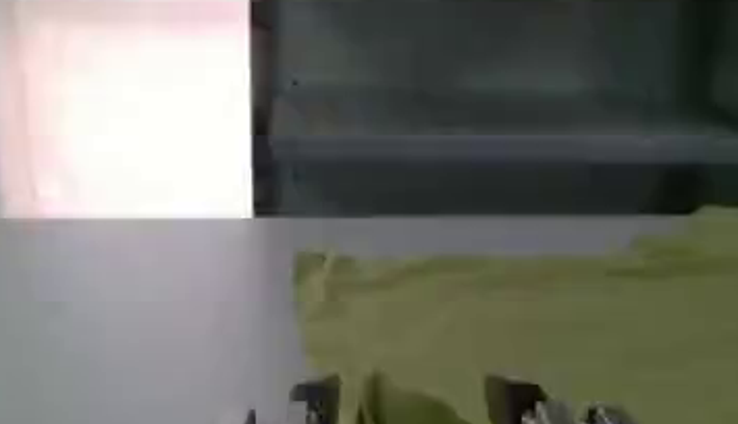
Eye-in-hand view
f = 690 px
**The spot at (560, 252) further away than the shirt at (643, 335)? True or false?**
True

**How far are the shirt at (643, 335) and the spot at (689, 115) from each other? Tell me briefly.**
My estimate is 111.3 centimeters.

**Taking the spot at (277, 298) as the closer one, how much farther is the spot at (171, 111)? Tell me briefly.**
It's 117.5 centimeters deeper.

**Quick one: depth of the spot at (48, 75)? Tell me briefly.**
I'd estimate 156.7 centimeters.

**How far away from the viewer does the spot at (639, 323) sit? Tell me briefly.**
Close to 41.0 centimeters.

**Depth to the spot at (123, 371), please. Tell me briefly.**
Around 34.3 centimeters.

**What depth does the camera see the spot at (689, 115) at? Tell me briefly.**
Its depth is about 136.5 centimeters.

